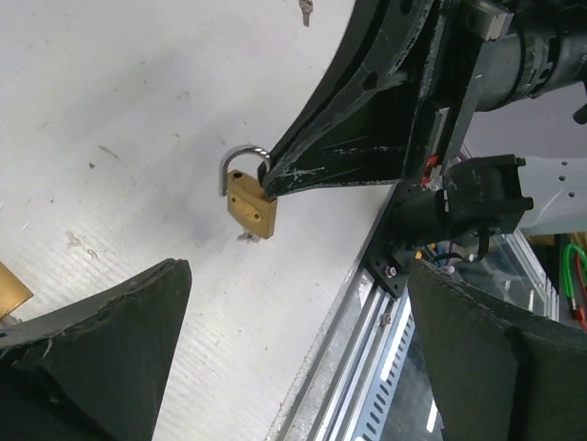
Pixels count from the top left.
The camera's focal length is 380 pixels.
- 3D dist the surface at (x=34, y=294) to the surface at (x=288, y=50): 0.346 m.
- the surface at (x=530, y=73) camera distance: 0.186 m.
- closest to lens, the surface at (x=468, y=13) or the surface at (x=339, y=138): The surface at (x=468, y=13).
- depth gap the surface at (x=288, y=50) vs the surface at (x=89, y=304): 0.327 m.
